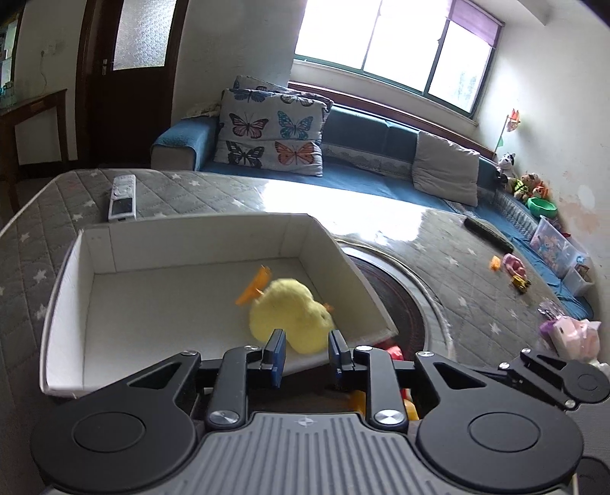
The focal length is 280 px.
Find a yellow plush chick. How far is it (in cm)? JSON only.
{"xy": [286, 305], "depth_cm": 24.9}
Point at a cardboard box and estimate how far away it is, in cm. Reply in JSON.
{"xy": [143, 291], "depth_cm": 27.6}
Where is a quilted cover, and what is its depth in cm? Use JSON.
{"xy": [492, 322], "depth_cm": 38.1}
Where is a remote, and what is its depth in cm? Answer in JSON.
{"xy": [121, 208], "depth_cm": 36.9}
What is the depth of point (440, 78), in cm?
220.0
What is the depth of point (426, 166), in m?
1.836
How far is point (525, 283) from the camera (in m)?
0.472
